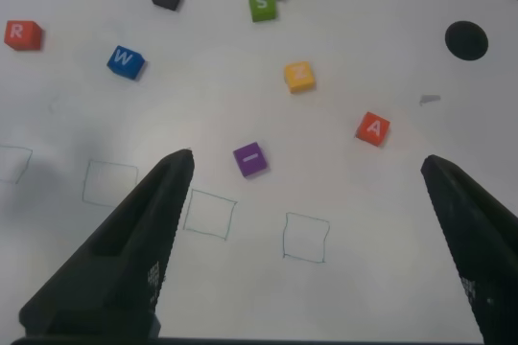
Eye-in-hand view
- Measuring how far the green square is from the orange-red block seen at (374, 126), with the tape's end hooked on the orange-red block seen at (374, 126), which way does the tape run across the photo: right or left?
= left
- If pixels are streamed from the bottom row upward, does the green square arrive after the orange-red block seen at (374, 126)?
= yes
